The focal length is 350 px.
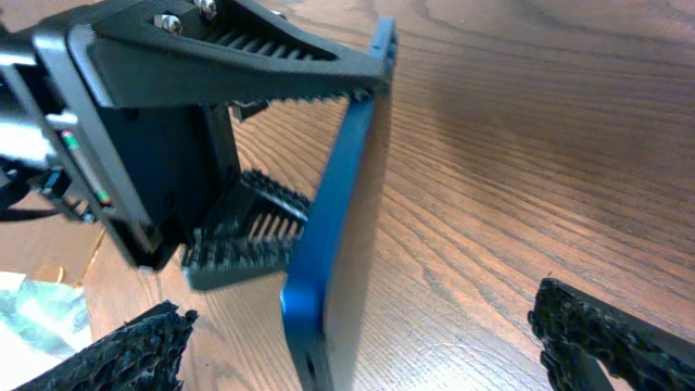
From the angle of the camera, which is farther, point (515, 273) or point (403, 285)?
point (403, 285)

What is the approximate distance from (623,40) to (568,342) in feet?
0.791

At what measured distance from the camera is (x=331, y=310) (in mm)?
64

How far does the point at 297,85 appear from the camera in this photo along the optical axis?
0.100m

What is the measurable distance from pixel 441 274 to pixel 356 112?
0.193 metres

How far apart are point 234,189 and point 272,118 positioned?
13.03 inches

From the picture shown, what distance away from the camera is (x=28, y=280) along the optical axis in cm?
76.7

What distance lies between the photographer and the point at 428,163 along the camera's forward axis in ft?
0.982

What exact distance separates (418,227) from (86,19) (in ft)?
0.807

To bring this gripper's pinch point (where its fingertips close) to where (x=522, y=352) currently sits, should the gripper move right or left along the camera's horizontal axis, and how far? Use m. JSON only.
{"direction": "right", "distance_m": 0.108}

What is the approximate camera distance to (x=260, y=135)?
498mm

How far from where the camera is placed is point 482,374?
22.0 centimetres

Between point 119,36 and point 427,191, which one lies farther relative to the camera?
point 427,191

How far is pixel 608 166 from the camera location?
212 mm

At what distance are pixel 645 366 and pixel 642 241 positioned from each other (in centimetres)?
17.3

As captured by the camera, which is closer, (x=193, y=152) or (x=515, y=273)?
(x=193, y=152)

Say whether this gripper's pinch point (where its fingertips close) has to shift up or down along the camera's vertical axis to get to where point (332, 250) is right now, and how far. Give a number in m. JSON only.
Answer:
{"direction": "up", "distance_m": 0.025}

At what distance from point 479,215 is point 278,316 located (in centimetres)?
22.1

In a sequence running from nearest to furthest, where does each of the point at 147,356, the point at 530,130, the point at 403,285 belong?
the point at 147,356
the point at 530,130
the point at 403,285

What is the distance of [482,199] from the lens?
0.258 meters

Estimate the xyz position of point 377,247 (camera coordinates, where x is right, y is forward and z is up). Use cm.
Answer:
(2.9, 30.5, -4.6)

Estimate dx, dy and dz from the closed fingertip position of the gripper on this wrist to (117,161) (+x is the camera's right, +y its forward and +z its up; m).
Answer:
(-0.069, 0.011, 0.045)

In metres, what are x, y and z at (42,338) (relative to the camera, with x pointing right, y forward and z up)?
(-0.704, 0.816, -0.338)

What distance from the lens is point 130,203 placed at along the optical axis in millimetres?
119

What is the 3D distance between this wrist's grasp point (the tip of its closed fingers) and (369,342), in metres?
0.203

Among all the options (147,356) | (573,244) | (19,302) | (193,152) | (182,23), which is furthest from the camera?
(19,302)

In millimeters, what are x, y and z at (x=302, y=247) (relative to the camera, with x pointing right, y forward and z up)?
(-8, 64, -10)
